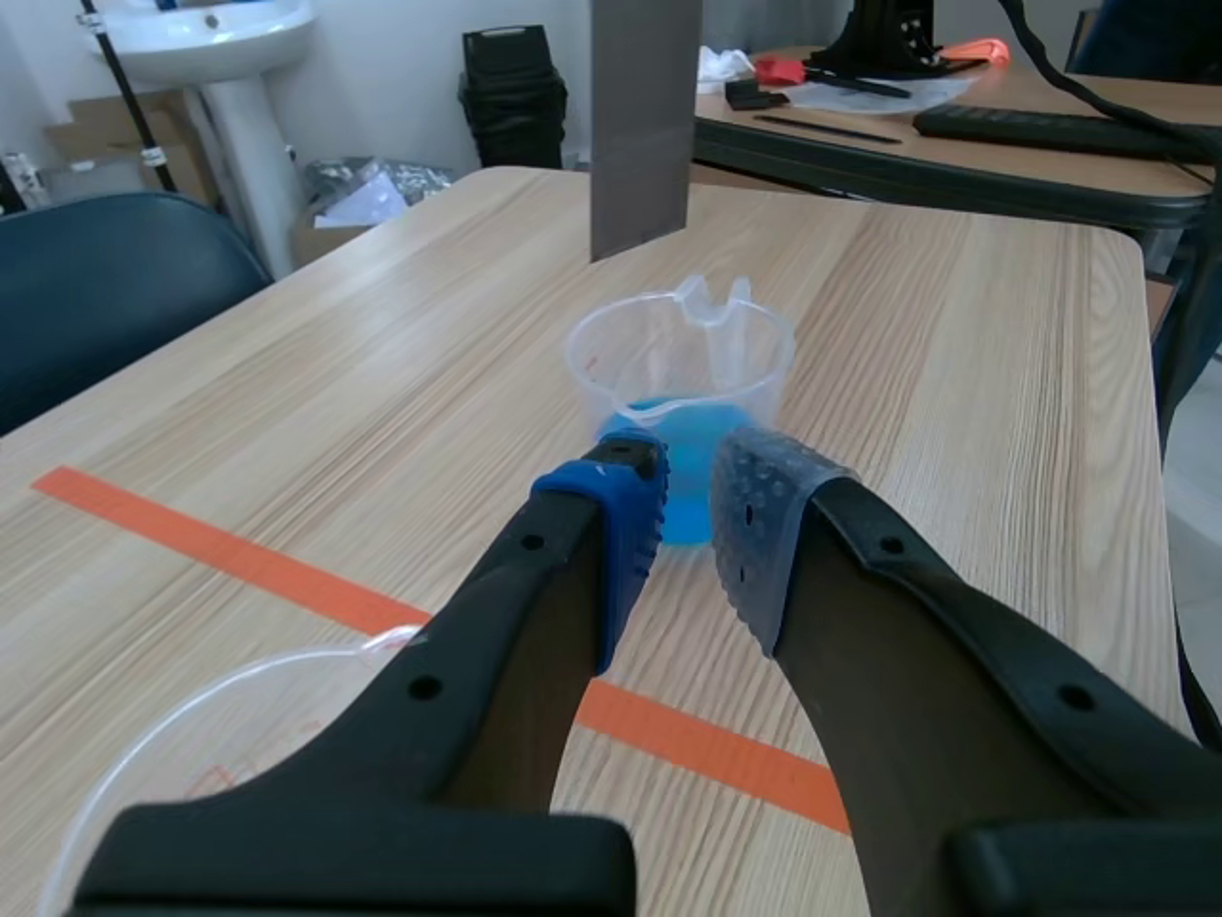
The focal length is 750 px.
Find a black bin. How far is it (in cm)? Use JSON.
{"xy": [512, 86], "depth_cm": 228.3}
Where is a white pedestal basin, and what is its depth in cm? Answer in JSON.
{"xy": [201, 39], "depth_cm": 193.0}
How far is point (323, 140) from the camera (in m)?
2.31
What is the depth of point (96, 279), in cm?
55.0
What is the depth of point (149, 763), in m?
0.27
